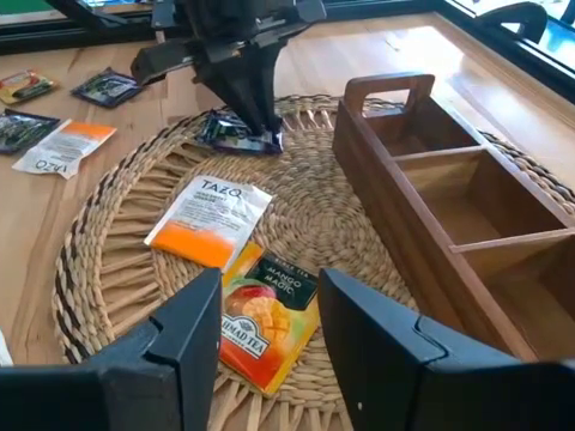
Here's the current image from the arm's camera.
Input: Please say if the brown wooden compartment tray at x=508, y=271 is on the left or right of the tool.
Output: right
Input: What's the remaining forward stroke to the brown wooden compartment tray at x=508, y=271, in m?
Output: ~0.100 metres
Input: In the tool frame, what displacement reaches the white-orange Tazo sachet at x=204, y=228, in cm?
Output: left: 3.7 centimetres, down: 5.0 centimetres, forward: 16.2 centimetres
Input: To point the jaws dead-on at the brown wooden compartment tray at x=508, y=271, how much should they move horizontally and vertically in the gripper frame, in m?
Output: right: 0.142 metres, down: 0.051 metres
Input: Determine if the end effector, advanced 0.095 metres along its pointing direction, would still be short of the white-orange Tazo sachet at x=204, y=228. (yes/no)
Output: yes
